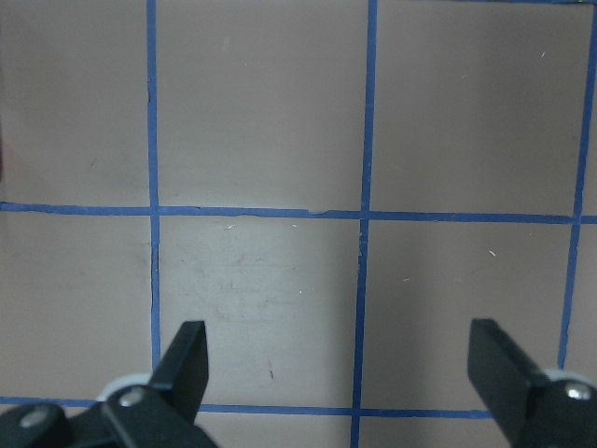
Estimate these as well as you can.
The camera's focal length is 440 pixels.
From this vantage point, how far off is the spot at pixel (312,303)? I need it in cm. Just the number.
51
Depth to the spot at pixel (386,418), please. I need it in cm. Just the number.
52
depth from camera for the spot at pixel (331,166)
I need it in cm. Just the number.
49
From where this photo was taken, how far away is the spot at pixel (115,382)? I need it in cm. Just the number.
52
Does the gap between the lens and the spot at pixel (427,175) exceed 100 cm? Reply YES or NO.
NO.
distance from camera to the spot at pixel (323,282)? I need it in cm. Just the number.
50
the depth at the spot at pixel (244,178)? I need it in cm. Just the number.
49
